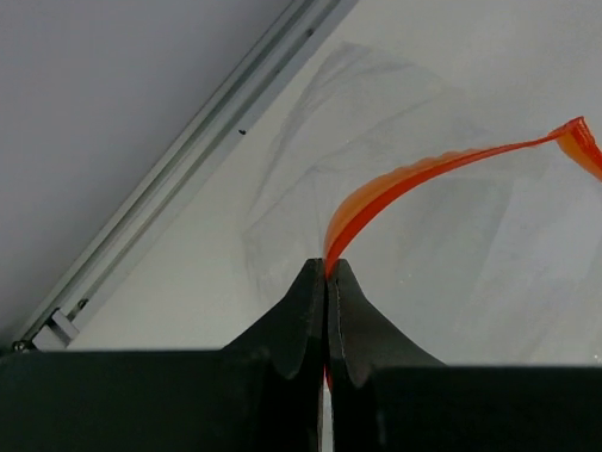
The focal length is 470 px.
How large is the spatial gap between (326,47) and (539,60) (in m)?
0.188

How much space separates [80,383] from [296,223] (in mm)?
373

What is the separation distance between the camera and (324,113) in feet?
1.363

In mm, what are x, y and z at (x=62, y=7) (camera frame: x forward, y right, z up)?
(304, -155, 142)

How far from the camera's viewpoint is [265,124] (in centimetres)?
42.7

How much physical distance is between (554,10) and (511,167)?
0.484ft

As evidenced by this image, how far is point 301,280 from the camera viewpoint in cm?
12.4

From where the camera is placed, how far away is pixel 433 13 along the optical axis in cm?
40.9

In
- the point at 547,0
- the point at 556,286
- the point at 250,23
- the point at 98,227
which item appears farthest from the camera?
the point at 98,227

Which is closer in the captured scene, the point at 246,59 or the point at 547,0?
the point at 547,0

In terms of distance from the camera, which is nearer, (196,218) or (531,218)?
(531,218)

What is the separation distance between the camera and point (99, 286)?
0.447 meters

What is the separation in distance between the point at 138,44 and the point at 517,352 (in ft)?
1.258

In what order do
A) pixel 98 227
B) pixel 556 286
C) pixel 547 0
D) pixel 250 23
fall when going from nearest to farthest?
pixel 556 286 → pixel 547 0 → pixel 250 23 → pixel 98 227

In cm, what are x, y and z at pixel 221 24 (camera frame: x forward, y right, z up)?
(42.2, -7.3, 18.4)

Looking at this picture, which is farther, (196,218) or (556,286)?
(196,218)

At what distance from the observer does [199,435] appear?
3.1 centimetres

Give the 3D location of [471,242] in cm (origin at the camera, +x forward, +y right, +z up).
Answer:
(37.4, 13.9, -1.4)

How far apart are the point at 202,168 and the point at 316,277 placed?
33.2 centimetres

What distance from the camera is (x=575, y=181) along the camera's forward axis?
1.191ft

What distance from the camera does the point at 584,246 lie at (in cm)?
35.5

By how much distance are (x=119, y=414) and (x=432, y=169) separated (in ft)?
1.252

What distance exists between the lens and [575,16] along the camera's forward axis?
382 millimetres
